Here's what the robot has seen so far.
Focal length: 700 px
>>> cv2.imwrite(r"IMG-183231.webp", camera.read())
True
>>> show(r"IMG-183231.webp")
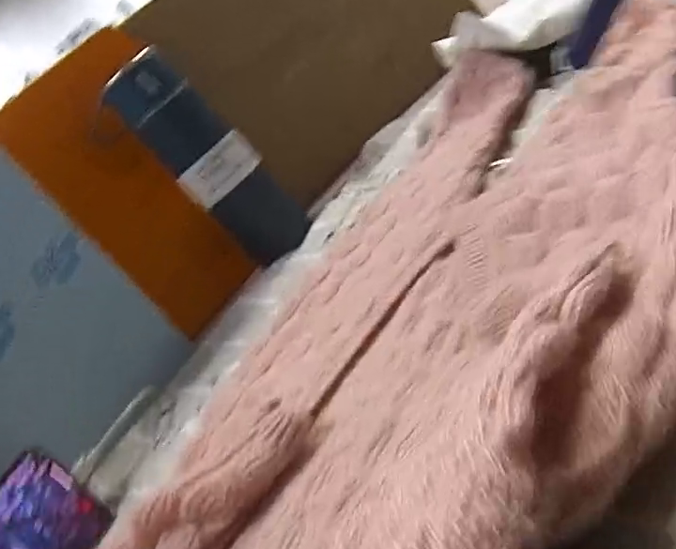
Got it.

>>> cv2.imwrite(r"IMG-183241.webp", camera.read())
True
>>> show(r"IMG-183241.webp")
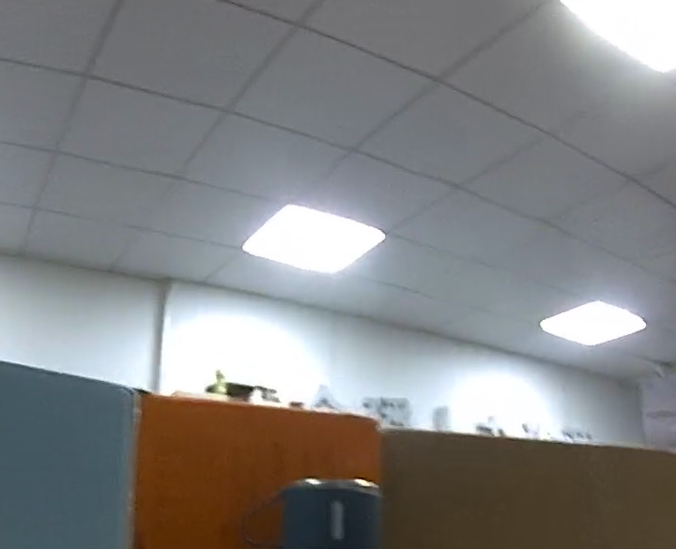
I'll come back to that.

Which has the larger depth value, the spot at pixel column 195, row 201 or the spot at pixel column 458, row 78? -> The spot at pixel column 195, row 201, I'd say.
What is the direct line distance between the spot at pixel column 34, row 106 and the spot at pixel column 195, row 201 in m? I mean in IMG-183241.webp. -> Estimated: 1.031m.
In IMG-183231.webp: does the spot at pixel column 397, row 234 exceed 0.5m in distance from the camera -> nope
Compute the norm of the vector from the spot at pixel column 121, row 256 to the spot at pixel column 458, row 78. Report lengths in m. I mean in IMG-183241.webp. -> The distance is about 2.304m.
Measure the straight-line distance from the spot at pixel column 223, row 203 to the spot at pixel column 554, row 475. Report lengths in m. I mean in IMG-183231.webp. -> Looks like 0.494m.
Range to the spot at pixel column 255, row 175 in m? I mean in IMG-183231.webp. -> About 0.605m.
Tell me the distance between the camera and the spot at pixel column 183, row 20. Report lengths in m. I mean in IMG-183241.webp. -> 2.297m from the camera.
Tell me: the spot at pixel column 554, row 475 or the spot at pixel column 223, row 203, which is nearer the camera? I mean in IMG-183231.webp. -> The spot at pixel column 554, row 475 is nearer the lens.
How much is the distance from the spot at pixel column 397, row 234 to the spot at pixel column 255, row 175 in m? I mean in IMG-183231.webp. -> 0.262m or so.
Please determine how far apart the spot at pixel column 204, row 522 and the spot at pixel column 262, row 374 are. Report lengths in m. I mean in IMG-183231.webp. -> Approximately 0.113m.
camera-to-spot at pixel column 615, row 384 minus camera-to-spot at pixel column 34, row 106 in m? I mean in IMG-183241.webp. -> That's about 3.279m.
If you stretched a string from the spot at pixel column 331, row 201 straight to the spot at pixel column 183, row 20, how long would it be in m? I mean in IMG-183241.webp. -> Close to 1.404m.
